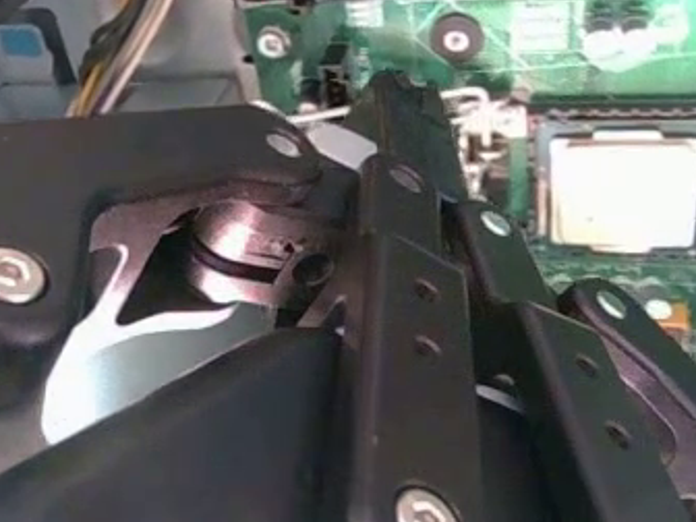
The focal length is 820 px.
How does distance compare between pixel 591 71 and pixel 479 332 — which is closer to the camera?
pixel 479 332

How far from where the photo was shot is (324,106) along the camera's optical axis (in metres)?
0.191

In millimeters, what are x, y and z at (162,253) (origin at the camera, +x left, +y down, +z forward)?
(26, -1, 113)

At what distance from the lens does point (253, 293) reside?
113 millimetres

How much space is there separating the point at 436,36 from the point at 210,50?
0.201 ft

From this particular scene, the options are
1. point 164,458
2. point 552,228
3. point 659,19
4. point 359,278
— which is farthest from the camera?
point 552,228

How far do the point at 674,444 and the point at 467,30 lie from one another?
0.348ft

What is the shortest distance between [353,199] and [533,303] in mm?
29

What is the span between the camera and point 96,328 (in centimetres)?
9.8

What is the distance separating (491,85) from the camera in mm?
188

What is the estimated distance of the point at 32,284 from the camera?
0.233ft

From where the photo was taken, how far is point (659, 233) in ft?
0.646

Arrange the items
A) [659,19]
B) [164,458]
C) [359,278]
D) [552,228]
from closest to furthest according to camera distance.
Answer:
[164,458] → [359,278] → [659,19] → [552,228]

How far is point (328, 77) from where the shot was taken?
7.30 inches

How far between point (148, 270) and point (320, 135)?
38 mm

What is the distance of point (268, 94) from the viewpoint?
0.665 ft

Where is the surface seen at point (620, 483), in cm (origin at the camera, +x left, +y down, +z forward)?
(-2.6, 2.1, 8.0)

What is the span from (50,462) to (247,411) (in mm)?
19

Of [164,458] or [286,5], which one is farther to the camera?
[286,5]

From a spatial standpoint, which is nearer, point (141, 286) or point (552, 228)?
point (141, 286)

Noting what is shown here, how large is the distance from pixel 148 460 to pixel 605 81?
148 millimetres

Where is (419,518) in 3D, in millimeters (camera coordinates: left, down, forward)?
(-6, 20, 66)

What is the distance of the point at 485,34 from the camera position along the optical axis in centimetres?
18.1
